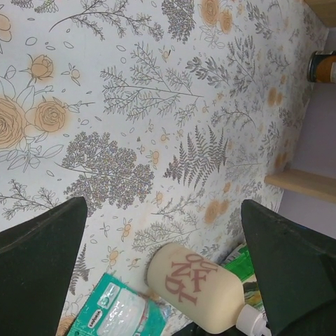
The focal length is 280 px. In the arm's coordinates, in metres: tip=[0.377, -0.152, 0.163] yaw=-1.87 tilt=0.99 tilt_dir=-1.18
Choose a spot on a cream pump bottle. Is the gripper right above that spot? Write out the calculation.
Cream pump bottle: pixel (202, 287)
Going straight down, the gripper lands at: (41, 157)
Error right in the image ≈ 0.134 m
Error up in the image ≈ -0.175 m
Image right, in the arm's axes = (cos(yaw), sin(yaw)) = (cos(-1.87), sin(-1.87)) = (-0.295, -0.956)
Image up, in the arm's axes = (-sin(yaw), cos(yaw)) = (0.956, -0.295)
Move = error right × image right + error up × image up = 0.134 × (-0.295, -0.956) + (-0.175) × (0.956, -0.295) = (-0.207, -0.076) m
New position = tip + move = (0.377, -0.152) + (-0.207, -0.076) = (0.170, -0.228) m
Distance to move = √((-0.207)² + (-0.076)²) = 0.221 m
Lined up (within 0.02 m)? 0.221 ≥ 0.02, so no
